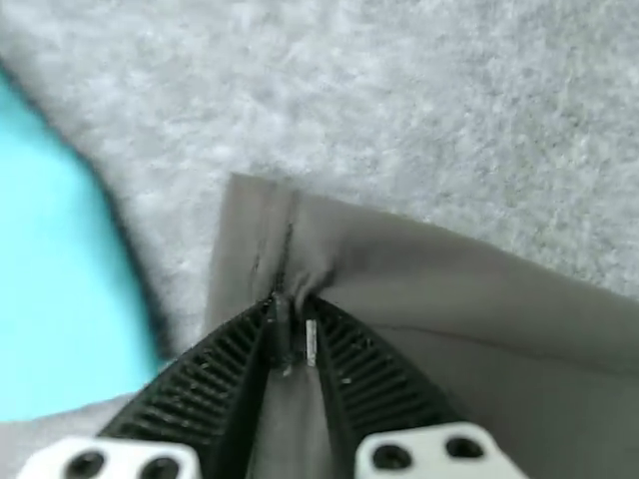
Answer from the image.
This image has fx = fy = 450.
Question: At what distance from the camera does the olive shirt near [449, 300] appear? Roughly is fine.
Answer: about 132 millimetres

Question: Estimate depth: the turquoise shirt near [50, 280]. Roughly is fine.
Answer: about 123 millimetres

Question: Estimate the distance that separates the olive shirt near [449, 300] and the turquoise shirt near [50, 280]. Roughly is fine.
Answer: about 111 millimetres

